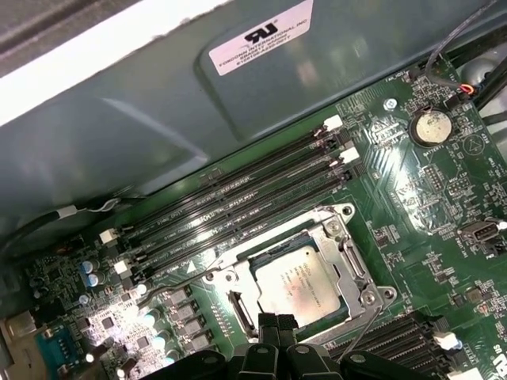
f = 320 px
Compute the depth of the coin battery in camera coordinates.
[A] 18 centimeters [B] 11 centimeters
A
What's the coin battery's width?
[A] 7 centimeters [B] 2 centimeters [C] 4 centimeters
B
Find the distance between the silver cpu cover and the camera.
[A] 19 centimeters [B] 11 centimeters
A
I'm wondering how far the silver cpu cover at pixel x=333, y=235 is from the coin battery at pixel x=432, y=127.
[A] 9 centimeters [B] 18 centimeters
A
